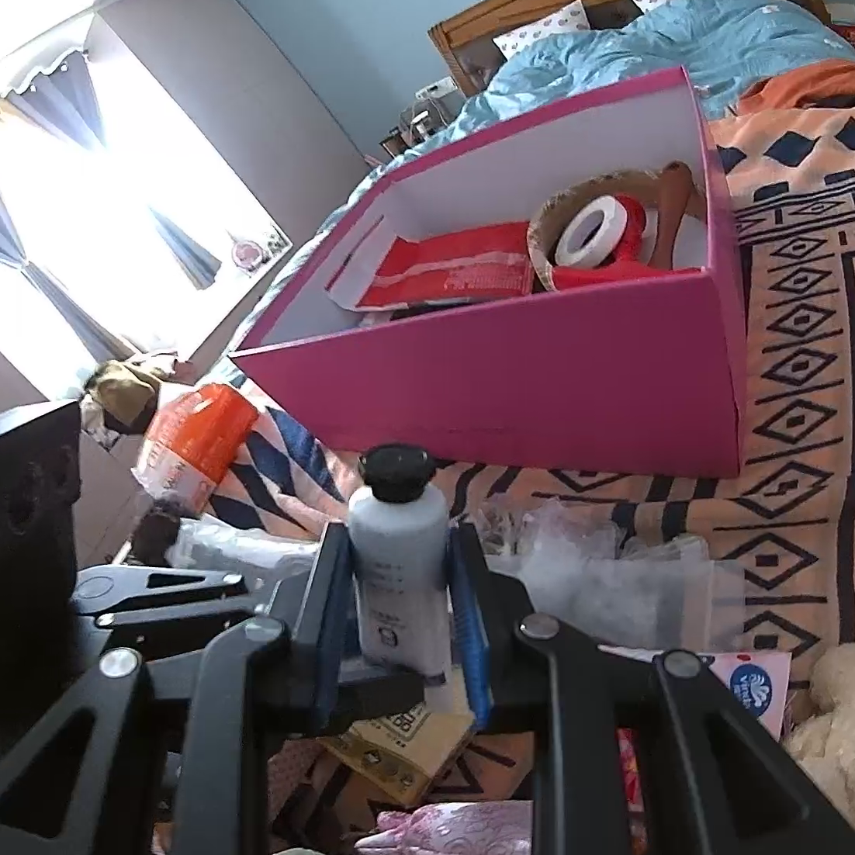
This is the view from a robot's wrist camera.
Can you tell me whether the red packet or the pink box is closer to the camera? The pink box.
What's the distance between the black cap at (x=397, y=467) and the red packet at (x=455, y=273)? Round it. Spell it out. Twenty-seven centimetres.
